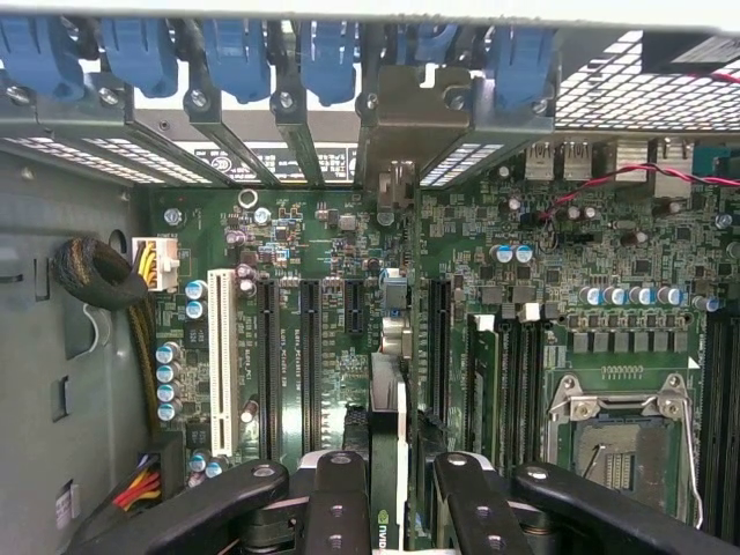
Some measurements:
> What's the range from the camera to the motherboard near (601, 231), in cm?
Its depth is about 22.3 cm.
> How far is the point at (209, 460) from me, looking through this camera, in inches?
8.5 in.
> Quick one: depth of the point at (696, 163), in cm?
Approximately 21.6 cm.
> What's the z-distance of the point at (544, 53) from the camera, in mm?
It's about 95 mm away.
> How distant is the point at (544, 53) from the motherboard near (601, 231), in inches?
Approximately 6.0 in.
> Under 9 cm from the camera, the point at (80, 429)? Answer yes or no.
no
